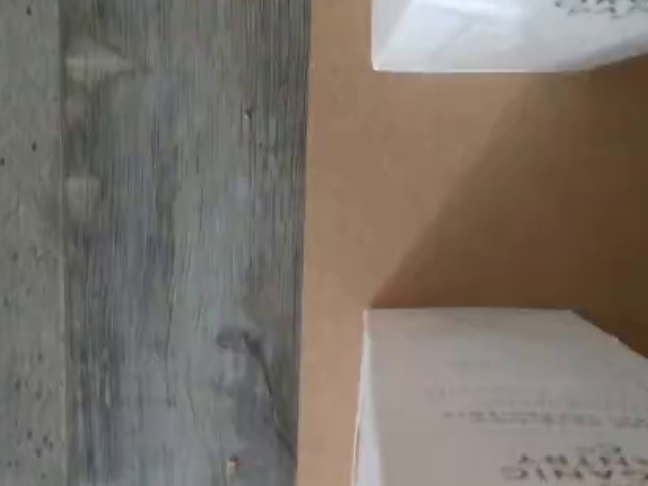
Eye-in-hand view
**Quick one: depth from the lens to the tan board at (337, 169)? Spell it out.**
Twenty-nine centimetres

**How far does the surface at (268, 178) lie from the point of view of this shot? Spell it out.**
Thirty-six centimetres

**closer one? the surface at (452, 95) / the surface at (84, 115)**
The surface at (452, 95)

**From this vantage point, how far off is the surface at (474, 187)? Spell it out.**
Twenty-nine centimetres

